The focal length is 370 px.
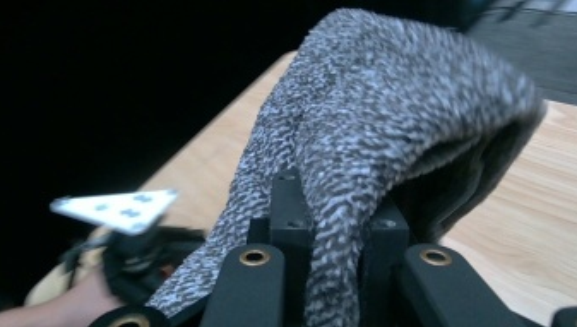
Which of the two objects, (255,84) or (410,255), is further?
(255,84)

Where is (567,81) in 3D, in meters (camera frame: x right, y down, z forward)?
(0.902, -0.266, 1.195)

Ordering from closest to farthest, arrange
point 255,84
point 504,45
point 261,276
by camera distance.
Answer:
point 261,276 < point 255,84 < point 504,45

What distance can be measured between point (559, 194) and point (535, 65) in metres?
1.201

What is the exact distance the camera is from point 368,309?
7.7cm

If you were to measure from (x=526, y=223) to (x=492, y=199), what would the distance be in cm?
3.7

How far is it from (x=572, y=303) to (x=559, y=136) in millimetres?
172

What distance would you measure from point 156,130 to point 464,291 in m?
0.850

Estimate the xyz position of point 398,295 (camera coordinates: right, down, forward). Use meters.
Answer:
(0.022, 0.026, 0.073)

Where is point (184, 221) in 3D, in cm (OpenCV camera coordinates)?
(-14.3, 8.0, 51.0)

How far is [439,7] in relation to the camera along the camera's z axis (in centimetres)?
125.1

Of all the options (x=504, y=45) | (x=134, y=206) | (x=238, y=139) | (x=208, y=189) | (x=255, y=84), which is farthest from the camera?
(x=504, y=45)

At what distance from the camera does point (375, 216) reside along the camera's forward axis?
3.13 inches

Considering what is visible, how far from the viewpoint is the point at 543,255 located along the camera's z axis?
301mm

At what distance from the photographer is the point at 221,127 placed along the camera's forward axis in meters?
0.626

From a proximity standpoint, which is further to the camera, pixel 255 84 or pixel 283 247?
pixel 255 84

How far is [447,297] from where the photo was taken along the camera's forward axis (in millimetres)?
61

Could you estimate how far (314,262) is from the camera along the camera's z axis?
0.248 ft

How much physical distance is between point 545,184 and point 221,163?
405 mm

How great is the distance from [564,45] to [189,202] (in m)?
1.427

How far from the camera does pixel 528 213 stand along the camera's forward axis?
1.078 feet

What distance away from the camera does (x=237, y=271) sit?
67mm

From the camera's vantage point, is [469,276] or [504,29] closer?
[469,276]
